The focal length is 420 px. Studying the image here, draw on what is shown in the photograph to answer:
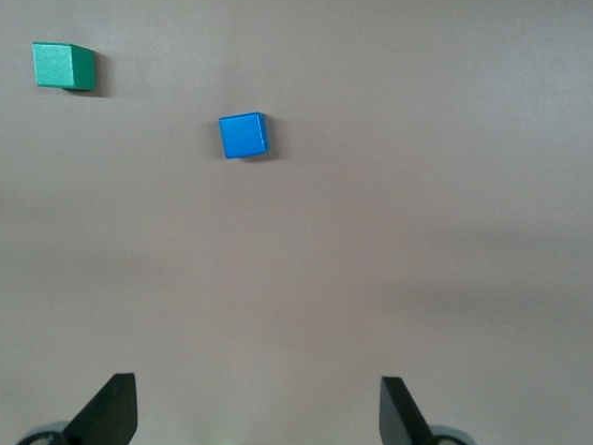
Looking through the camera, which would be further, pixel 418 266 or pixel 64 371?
pixel 64 371

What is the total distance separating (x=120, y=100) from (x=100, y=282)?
26.7 centimetres

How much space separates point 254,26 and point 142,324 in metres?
0.453

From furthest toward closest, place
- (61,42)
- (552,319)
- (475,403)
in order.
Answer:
(475,403) > (552,319) > (61,42)

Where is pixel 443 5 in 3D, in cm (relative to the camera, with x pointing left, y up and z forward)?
(-17.6, 26.0, 50.5)

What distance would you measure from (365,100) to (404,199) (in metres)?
0.141

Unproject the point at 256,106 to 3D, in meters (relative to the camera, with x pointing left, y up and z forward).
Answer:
(0.052, 0.150, 0.543)

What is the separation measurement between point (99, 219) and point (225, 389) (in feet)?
1.066

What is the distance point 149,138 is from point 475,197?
445 mm

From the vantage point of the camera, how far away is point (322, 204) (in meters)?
0.569

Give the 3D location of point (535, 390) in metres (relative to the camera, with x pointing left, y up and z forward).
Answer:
(-0.362, -0.255, 0.621)

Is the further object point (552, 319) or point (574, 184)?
point (552, 319)

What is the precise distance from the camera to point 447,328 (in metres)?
0.604

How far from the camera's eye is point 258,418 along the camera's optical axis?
65.7 centimetres

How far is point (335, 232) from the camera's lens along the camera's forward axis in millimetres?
578

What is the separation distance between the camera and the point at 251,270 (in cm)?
59.7

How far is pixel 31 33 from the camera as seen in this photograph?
53.3 cm

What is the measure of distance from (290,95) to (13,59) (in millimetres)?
368

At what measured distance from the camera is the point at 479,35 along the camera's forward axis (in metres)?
0.511

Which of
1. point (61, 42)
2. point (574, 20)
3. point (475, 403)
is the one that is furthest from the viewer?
point (475, 403)

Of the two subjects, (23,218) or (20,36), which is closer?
(20,36)

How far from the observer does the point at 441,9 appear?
1.660 feet

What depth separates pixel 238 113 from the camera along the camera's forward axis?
54.5cm
